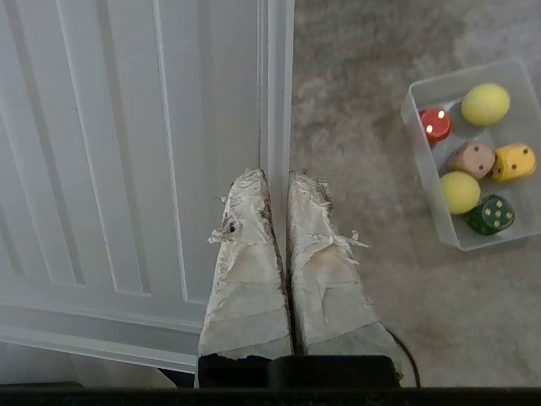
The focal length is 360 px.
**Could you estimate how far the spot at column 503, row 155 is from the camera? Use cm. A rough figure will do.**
The depth is 59 cm.

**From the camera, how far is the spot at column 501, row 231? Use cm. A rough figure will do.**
It's roughly 58 cm from the lens.

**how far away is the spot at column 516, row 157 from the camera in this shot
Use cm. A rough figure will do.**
Its depth is about 58 cm.

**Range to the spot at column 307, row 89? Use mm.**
It's about 655 mm away.

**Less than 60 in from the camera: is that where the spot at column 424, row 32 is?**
Yes.

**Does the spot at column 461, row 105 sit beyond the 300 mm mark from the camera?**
Yes.

